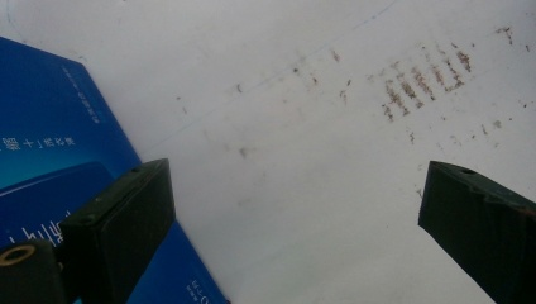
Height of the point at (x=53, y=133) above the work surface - 6.9 centimeters.
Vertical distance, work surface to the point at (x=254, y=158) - 0.0 centimeters.
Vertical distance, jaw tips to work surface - 10.9 centimeters.
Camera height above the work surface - 22.1 centimeters.
